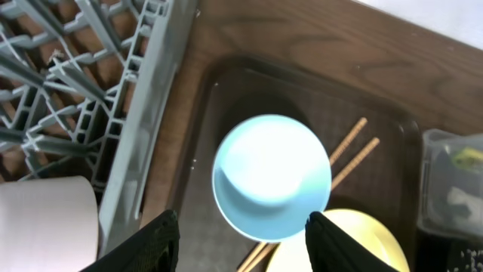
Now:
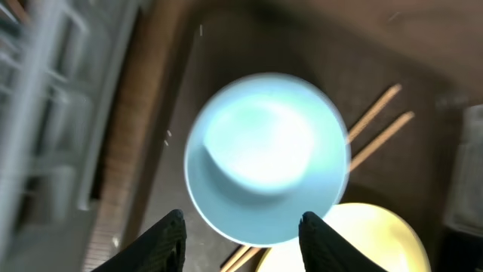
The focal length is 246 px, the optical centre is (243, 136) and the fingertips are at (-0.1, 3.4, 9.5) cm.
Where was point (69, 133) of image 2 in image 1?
[136, 158]
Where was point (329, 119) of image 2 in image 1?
[313, 145]
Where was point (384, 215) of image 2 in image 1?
[366, 219]
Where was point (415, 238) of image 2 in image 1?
[392, 238]
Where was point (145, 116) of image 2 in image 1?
[177, 148]
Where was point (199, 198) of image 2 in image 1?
[224, 208]
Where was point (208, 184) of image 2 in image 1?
[227, 199]
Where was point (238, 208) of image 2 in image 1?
[249, 217]
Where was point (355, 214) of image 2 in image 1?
[342, 218]
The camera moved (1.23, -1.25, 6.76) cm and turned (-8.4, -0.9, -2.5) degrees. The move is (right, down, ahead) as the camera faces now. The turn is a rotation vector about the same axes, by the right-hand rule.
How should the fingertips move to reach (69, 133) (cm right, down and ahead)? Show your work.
Same point in image 1: (136, 158)
Lens distortion: small
With the camera's turn undone = (136, 158) rotated by (8.4, 0.9, 2.5) degrees = (141, 117)
Shift in x = 141 - 69 = 72 px
Pixels from centre = 141 - 243 = -102 px
Depth = (focal length · move right - pixels from centre · move ahead) / shift = (246 · 1.23 - (-102) · 6.76) / 72 = (302.58 - (-689.52)) / 72 = 992.1 / 72 = 13.8 cm
Right of the camera = (x - centre x) · depth / focal length = (69 - 243) · 13.8 / 246 = -9.8 cm
Down from the camera = (y - centre y) · depth / focal length = (133 - 136) · 13.8 / 246 = -0.2 cm
Offset = (right, down, depth) - fingertips = (-9.8, -0.2, 13.8) - (-0.1, 3.4, 9.5) = (-9.7, -3.6, 4.3) cm
Is that point where the fingertips would close? no
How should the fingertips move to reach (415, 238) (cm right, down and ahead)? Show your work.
Same point in image 1: (392, 238)
Lens distortion: small
With the camera's turn undone = (392, 238) rotated by (8.4, 0.9, 2.5) degrees = (386, 205)
Shift in y = 205 - 238 = -33 px
Pixels from centre = 205 - 136 = 69 px
Depth = (focal length · move down - pixels from centre · move ahead) / shift = (246 · (-1.25) - 69 · 6.76) / (-33) = (-307.5 - 466.44) / (-33) = -773.94 / (-33) = 23.5 cm
Right of the camera ≈ 16.7 cm
Down from the camera ≈ 9.8 cm
Offset = (right, down, depth) - fingertips = (16.7, 9.8, 23.5) - (-0.1, 3.4, 9.5) = (16.8, 6.4, 14.0) cm
Is that point where the fingertips would close? no
